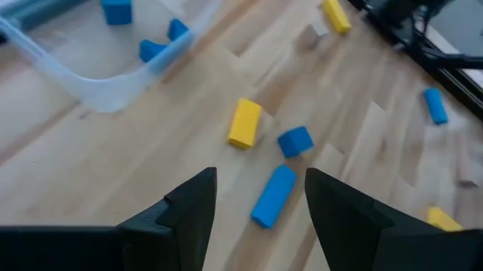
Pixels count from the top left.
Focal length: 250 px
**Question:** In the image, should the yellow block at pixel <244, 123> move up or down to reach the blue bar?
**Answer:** down

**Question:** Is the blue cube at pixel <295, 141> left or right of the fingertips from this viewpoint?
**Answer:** right

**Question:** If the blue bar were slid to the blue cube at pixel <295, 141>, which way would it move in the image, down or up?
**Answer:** up

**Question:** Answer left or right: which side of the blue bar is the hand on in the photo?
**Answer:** left

